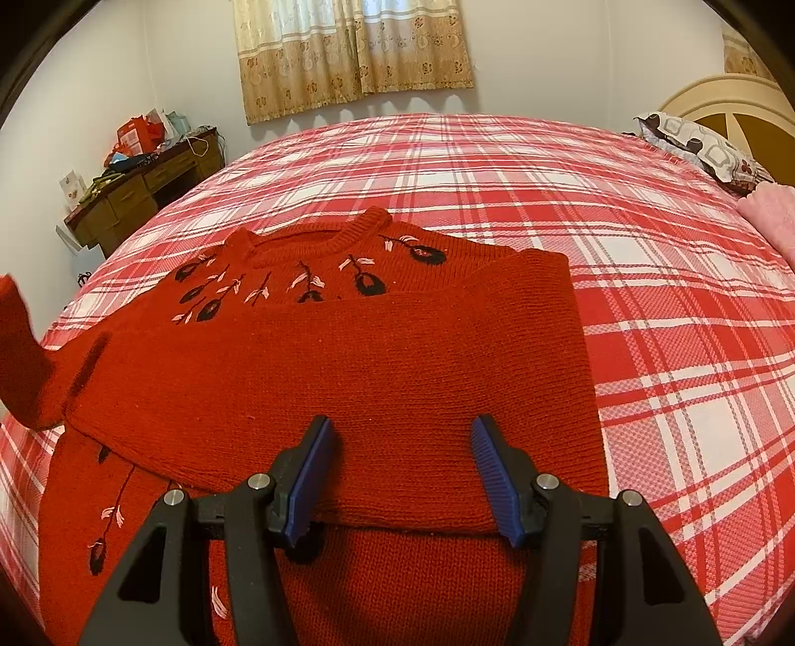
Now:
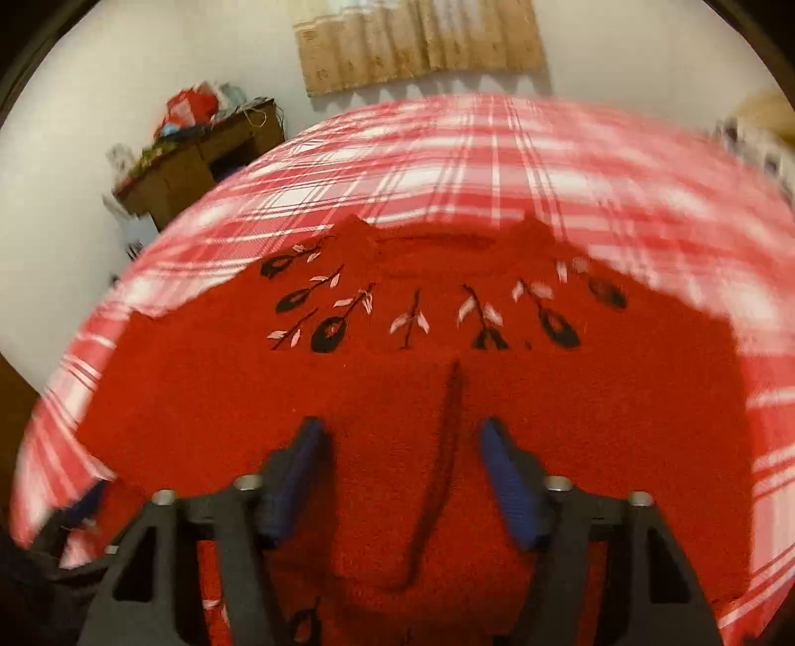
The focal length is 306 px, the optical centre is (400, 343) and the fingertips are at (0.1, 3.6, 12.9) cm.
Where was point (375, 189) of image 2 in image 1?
[271, 206]
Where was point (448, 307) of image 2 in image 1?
[286, 281]
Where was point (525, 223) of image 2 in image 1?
[367, 214]
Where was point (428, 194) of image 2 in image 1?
[306, 204]
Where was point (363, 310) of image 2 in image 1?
[233, 292]
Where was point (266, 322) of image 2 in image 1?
[172, 311]
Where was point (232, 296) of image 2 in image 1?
[153, 298]
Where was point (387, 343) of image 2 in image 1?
[242, 308]
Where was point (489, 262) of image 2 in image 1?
[328, 246]
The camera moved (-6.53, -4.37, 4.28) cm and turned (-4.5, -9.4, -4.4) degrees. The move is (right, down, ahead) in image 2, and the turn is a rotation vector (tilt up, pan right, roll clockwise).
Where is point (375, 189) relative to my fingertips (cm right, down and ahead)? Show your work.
Same point in image 1: (271, 206)
Lens distortion: too large to triangulate
Depth ≈ 28.9 cm
Right of the camera ≈ -2.6 cm
Down from the camera ≈ -16.0 cm
From the fingertips = (right, down, depth) − fingertips = (-2.6, -16.0, 28.9) − (0.1, 3.6, 12.9) = (-2.7, -19.6, 16.0) cm
Between the fingers? no
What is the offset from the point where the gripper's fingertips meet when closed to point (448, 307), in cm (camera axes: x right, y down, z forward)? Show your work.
Same point in image 1: (286, 281)
Lens distortion: too large to triangulate
Depth ≈ 15.8 cm
Right of the camera = (x − centre x) × depth ÷ focal length = (448 − 400) × 15.8 ÷ 306 = 2.5 cm
Down from the camera = (y − centre y) × depth ÷ focal length = (307 − 343) × 15.8 ÷ 306 = -1.9 cm
From the fingertips = (right, down, depth) − fingertips = (2.5, -1.9, 15.8) − (0.1, 3.6, 12.9) = (2.4, -5.5, 2.9) cm
Between the fingers? no
